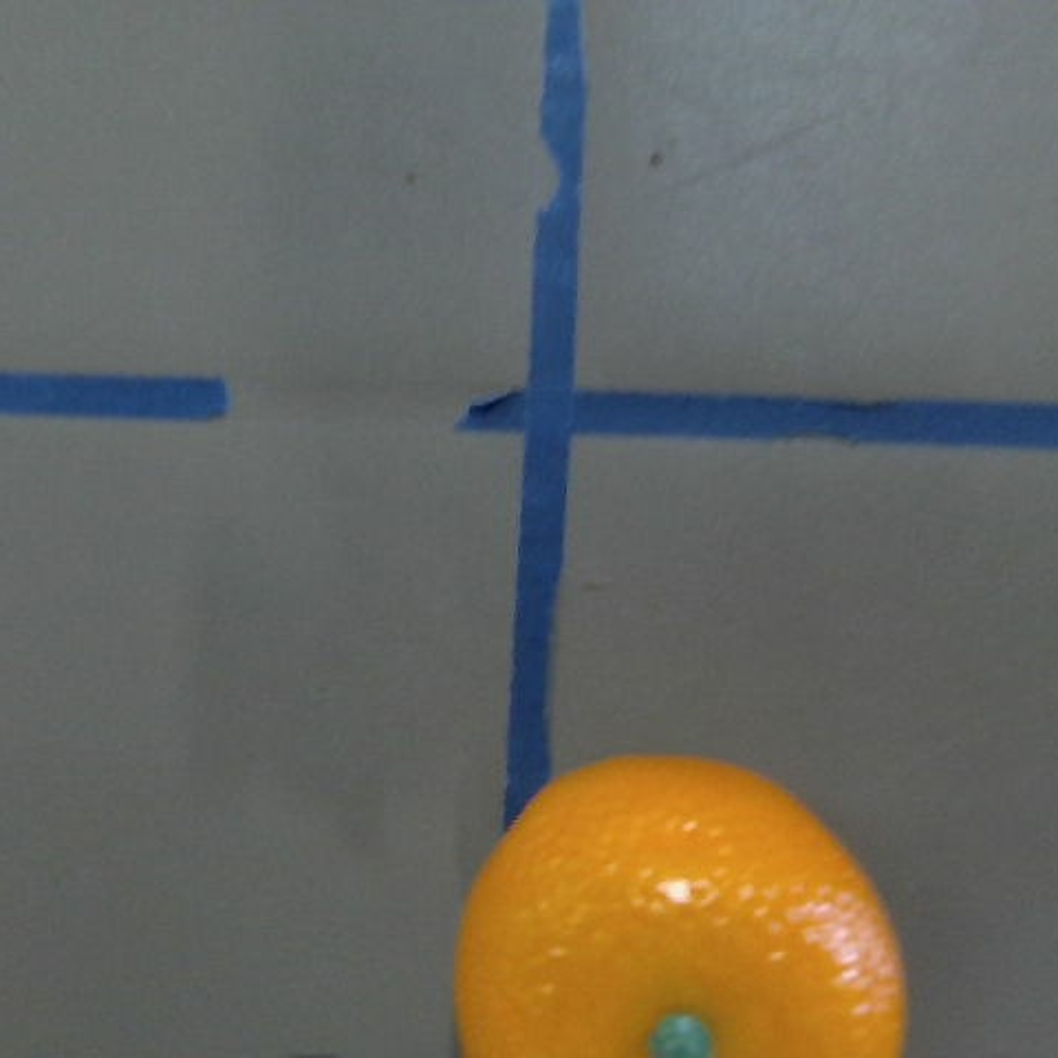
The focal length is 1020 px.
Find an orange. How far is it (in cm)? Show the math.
Location: (664, 909)
Edge pixels: (466, 907), (880, 907)
Span in the image = 880 − 466 = 414 px
Physical span ≈ 7.2 cm
Depth = focal length × physical span / span in the image = 1020 × 7.2 / 414 = 17.7 cm
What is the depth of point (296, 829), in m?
0.219
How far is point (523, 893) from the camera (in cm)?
16.9
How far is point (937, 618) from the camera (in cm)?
21.1
